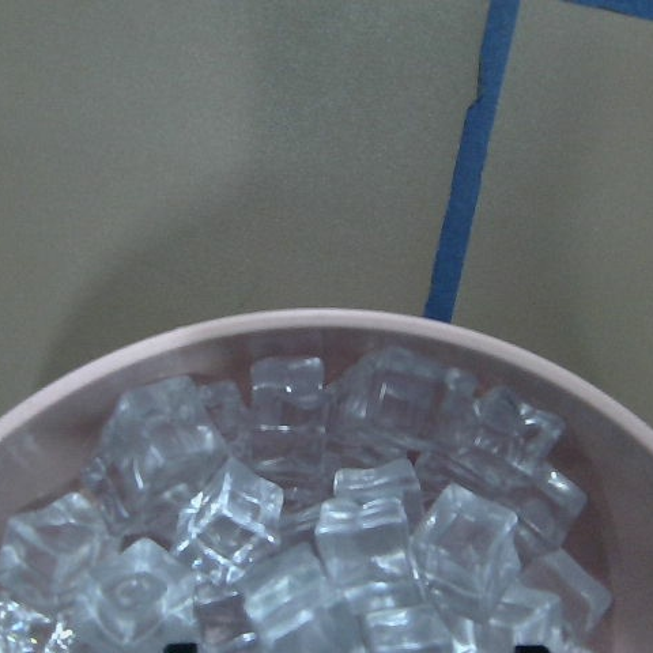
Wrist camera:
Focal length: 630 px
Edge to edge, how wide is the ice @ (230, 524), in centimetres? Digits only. 3.1
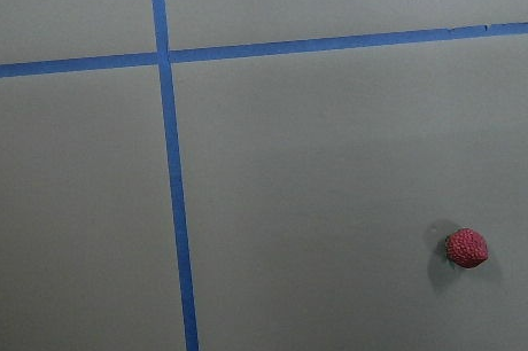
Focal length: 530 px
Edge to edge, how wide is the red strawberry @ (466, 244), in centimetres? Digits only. 3.1
